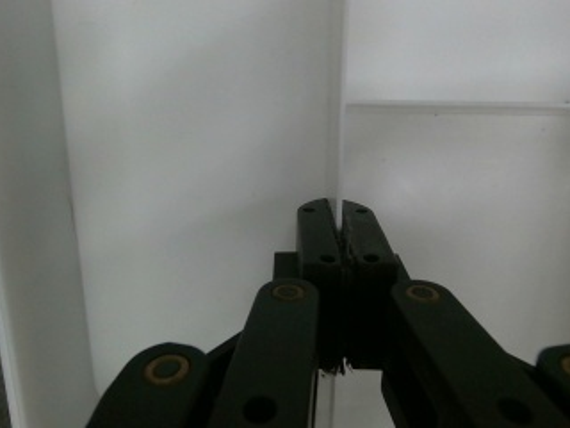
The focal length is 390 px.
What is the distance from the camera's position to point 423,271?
0.574ft

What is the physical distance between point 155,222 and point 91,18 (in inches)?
3.28

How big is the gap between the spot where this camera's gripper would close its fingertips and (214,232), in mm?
77

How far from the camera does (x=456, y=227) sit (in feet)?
0.561

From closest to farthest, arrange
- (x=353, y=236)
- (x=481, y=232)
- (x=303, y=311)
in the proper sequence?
1. (x=303, y=311)
2. (x=353, y=236)
3. (x=481, y=232)

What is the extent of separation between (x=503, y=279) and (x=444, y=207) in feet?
0.149

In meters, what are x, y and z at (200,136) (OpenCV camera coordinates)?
(-0.036, -0.033, 0.166)

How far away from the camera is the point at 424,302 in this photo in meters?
0.071

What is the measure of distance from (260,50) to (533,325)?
17.6 cm

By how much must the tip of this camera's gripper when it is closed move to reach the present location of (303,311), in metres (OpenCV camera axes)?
(-0.010, 0.010, -0.044)

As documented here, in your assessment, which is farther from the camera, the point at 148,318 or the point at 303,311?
the point at 148,318

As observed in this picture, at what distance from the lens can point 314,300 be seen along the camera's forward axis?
0.072 meters

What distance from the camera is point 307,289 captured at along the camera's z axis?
7.6 cm

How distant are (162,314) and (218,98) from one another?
102mm

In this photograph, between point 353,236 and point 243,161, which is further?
point 243,161

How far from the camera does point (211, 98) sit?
16.1 centimetres

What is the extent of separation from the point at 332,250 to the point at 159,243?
112 mm

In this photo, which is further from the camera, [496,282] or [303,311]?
[496,282]

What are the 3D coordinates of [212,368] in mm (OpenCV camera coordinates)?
(-11, 24, 62)

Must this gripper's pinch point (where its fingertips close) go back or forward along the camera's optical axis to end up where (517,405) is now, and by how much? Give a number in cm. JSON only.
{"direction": "back", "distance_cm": 6.5}

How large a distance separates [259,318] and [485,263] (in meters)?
0.144

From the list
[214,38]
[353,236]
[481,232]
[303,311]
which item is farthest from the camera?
[481,232]

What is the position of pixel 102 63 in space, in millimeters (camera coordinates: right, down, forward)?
(-72, -60, 156)

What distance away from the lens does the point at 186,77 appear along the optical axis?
0.518 ft

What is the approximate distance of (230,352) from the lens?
0.069 meters

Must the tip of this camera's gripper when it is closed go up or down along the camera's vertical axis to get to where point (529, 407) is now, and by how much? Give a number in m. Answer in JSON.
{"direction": "down", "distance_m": 0.017}

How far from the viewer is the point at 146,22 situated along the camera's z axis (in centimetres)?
14.8
